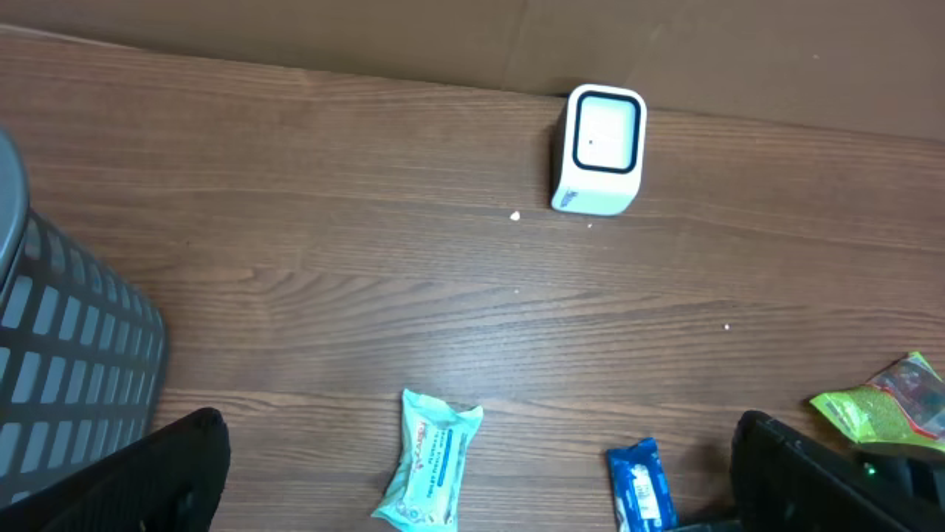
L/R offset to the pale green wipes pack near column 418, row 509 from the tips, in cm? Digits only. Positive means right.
-4.8
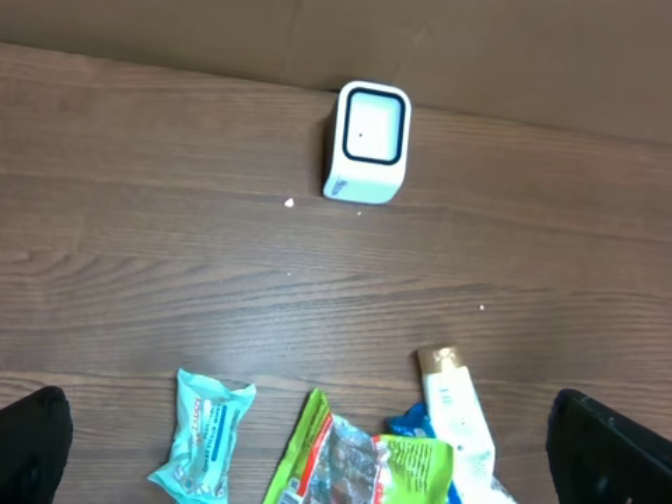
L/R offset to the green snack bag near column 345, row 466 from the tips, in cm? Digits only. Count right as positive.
4.0
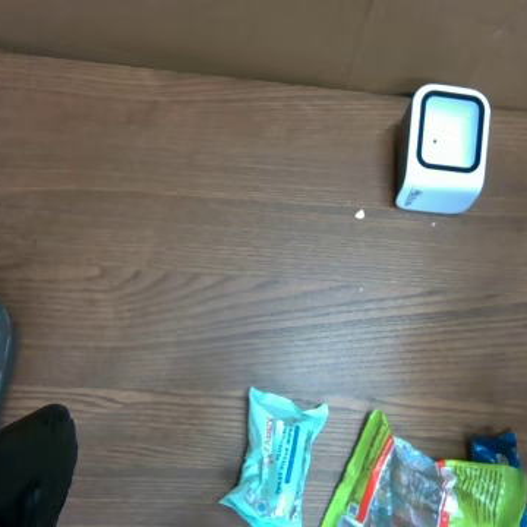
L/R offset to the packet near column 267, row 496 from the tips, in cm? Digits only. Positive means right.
-4.6
